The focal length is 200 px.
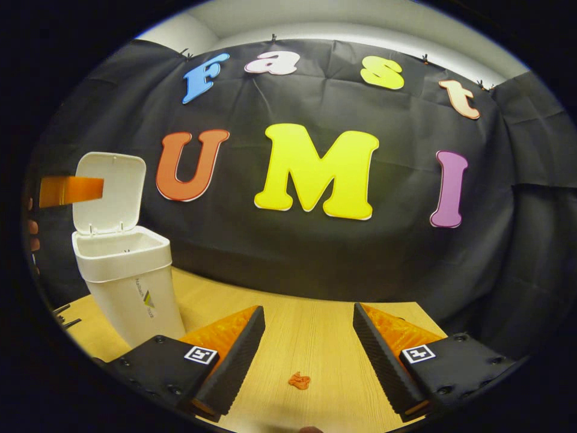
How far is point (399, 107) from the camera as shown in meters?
0.533

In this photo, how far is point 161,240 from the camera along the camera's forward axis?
0.330 meters

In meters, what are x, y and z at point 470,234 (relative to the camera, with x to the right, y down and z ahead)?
(0.693, 0.071, 0.486)

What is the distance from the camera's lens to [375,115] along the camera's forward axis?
54.9cm

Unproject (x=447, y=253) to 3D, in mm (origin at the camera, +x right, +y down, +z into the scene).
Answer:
(586, 153, 520)

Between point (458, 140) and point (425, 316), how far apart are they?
0.792 m

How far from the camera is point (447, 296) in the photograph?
53.3 cm

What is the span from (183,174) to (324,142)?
1.829 feet

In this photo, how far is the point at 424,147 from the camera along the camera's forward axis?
1.672 ft

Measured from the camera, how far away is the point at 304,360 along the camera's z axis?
0.324 meters

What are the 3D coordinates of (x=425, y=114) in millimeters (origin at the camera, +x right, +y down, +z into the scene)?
(524, -472, 510)

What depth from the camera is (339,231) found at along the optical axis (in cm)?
58.2

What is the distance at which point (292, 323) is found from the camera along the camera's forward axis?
1.604ft

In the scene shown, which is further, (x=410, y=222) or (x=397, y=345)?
(x=410, y=222)

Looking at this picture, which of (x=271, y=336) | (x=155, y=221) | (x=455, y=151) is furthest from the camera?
(x=155, y=221)

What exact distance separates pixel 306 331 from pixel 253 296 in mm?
258

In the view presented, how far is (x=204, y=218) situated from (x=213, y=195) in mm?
100

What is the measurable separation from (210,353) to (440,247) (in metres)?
0.746

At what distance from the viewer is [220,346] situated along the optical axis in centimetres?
8.2

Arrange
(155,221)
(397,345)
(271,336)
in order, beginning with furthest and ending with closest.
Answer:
(155,221) → (271,336) → (397,345)

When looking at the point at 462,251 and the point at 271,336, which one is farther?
the point at 462,251

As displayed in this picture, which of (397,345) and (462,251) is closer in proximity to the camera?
(397,345)

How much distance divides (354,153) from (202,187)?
549 mm
